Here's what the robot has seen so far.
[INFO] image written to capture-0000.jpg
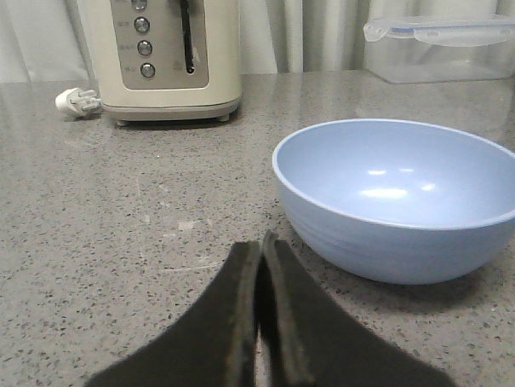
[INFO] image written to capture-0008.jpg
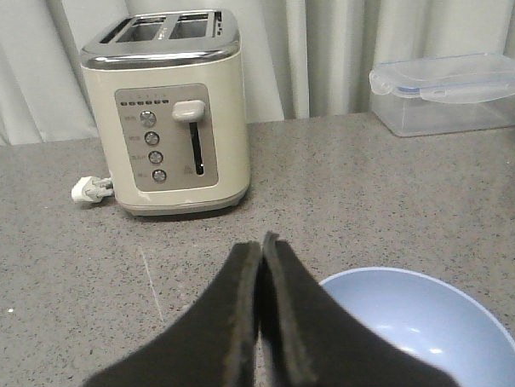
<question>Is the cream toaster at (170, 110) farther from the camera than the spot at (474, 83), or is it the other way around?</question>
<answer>spot at (474, 83)</answer>
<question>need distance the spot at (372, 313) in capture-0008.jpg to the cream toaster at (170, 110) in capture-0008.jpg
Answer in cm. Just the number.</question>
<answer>24.1</answer>
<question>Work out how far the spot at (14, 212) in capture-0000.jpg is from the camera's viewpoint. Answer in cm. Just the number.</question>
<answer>29.5</answer>
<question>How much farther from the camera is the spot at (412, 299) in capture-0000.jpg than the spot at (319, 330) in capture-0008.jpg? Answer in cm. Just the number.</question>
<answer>13.9</answer>
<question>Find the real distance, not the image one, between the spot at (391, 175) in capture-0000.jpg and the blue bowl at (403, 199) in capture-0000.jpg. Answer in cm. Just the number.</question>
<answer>1.8</answer>
